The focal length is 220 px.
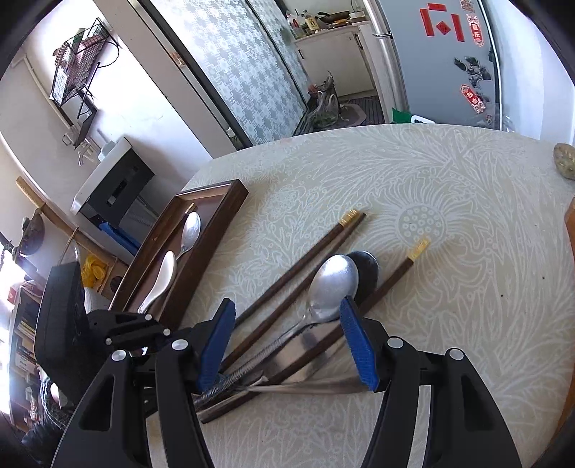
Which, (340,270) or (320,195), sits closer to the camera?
(340,270)

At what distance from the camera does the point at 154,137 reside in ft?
2.232

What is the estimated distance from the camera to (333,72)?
1480 mm

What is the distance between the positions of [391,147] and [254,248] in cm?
21.3

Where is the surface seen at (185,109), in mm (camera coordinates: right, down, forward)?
(-344, -454, 595)

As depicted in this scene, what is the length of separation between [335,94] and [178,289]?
1833 millimetres

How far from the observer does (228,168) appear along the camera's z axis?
40.5 cm

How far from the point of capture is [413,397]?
1.86 inches

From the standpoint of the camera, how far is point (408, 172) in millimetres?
206

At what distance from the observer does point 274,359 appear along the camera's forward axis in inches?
6.21

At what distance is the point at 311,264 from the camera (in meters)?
0.197

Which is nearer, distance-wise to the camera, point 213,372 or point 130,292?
point 213,372

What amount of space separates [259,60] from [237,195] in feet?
4.133

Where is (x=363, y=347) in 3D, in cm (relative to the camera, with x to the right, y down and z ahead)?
(3.2, 4.4, 8.1)

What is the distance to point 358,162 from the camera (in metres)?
0.251

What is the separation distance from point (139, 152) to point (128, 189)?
179 mm

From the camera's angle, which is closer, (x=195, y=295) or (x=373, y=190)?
(x=373, y=190)

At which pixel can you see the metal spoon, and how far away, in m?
[332, 284], 0.152 m
